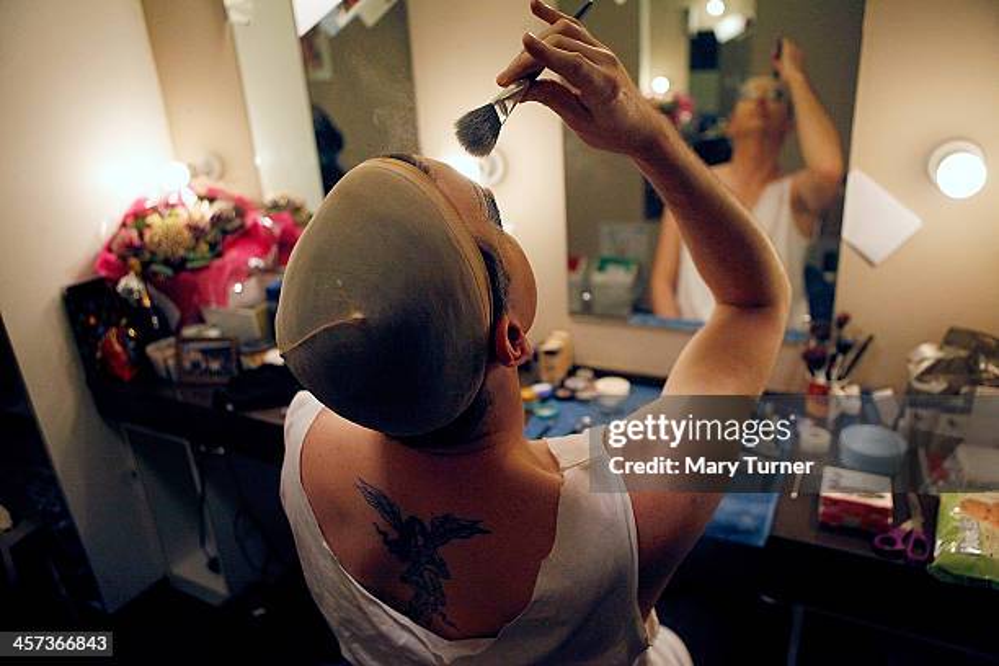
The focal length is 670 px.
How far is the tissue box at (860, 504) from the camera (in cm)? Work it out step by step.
Opposite edges: (817, 502), (894, 503)
Real size across the line of sight ≈ 14.8 cm
Size in the image = √((894 − 817)² + (503 − 502)²) = 77 px
Depth = focal length × real size / size in the image = 670 × 14.8 / 77 = 128.8 cm
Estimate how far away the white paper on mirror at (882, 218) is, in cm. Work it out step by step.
Opposite edges: (848, 174), (918, 231)
Real size across the line of sight ≈ 20.7 cm
Size in the image = √((918 − 848)² + (231 − 174)²) = 90 px
Depth = focal length × real size / size in the image = 670 × 20.7 / 90 = 154.1 cm
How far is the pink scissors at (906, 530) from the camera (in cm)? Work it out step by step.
Opposite edges: (909, 492), (909, 563)
Real size across the line of sight ≈ 13.2 cm
Size in the image = 563 − 492 = 71 px
Depth = focal length × real size / size in the image = 670 × 13.2 / 71 = 124.6 cm
